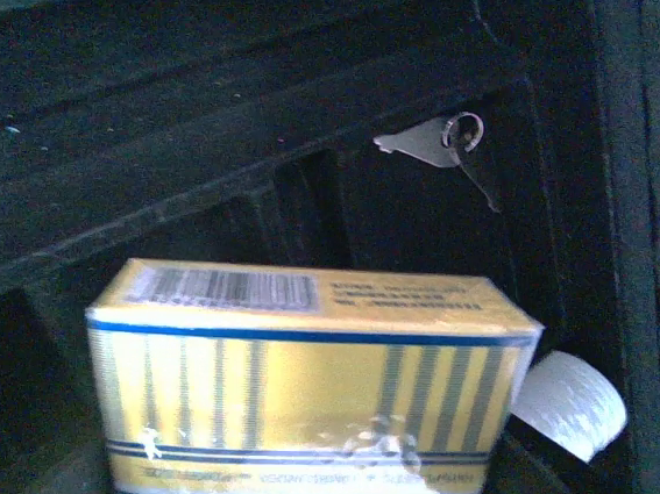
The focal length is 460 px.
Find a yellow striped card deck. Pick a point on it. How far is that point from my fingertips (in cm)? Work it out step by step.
Where the fingertips would meet: pixel (302, 425), depth ≈ 9.5 cm
Yellow striped card deck: pixel (309, 381), depth ≈ 6.6 cm
Ahead = object depth − fingertip depth = 6.6 − 9.5 = -2.9 cm
Right of the fingertips ≈ 0.1 cm
Down from the fingertips ≈ -1.7 cm
Straight-line distance = √(ahead² + right² + down²) = √((-2.9)² + 0.1² + (-1.7)²) = 3.4 cm
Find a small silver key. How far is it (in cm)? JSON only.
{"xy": [448, 143], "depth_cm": 15.0}
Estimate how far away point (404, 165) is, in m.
0.15
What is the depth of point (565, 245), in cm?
16.0
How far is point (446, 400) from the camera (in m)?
0.07
